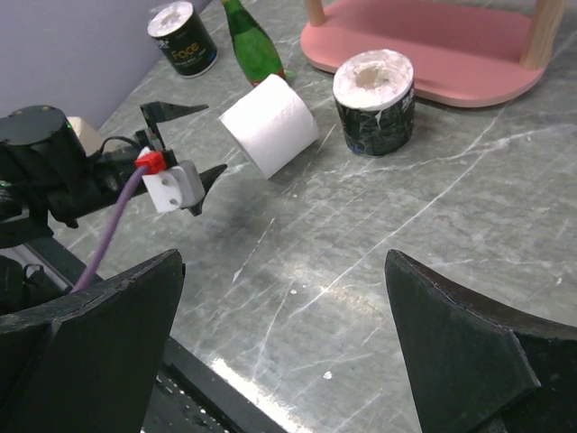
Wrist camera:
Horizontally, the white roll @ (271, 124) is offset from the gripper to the left.
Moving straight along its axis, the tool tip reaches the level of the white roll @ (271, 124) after 310 mm.
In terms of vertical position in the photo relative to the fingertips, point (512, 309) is further down.
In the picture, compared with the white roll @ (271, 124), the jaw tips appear lower.
